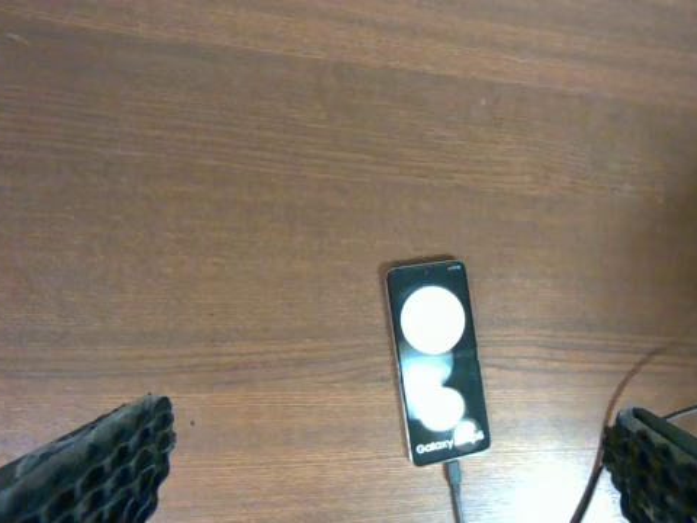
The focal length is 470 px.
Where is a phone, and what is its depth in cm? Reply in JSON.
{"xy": [426, 285], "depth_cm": 40.3}
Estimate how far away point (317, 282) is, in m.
0.387
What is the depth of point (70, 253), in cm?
34.7
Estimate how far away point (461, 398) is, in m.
0.401
